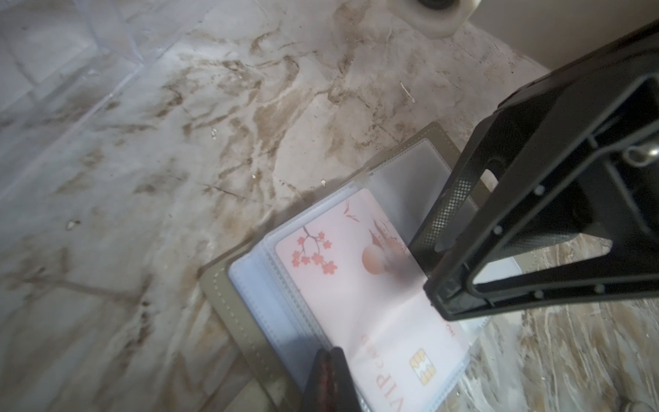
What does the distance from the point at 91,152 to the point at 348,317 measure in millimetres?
119

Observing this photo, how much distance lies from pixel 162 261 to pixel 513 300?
0.127 meters

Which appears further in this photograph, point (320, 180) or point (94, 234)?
point (320, 180)

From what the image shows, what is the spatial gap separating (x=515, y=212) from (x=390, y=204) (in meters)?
0.067

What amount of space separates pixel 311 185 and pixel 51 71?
11.6 centimetres

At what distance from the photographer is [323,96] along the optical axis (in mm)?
159

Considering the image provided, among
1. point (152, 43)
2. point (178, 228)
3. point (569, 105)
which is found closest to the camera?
point (569, 105)

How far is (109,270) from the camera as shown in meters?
0.087

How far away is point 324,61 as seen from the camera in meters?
0.171

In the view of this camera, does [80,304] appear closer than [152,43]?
Yes

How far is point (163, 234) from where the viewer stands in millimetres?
97

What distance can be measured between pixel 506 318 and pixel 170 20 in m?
0.245

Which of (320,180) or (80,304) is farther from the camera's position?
(320,180)

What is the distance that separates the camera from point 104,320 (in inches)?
3.19

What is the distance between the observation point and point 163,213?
0.100 metres

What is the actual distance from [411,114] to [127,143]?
0.168 metres

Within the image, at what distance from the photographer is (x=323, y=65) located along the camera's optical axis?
16.9 cm

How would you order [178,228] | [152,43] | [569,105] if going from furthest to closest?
[152,43] > [178,228] > [569,105]

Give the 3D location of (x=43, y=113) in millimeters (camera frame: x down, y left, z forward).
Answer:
(-34, 111, 99)

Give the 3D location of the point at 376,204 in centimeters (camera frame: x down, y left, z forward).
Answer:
(0.0, -2.3, 12.2)

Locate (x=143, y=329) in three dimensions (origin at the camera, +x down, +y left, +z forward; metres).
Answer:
(0.040, 0.064, 0.084)

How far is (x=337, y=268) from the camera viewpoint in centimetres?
10.3

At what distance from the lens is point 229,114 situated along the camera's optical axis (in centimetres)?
12.9
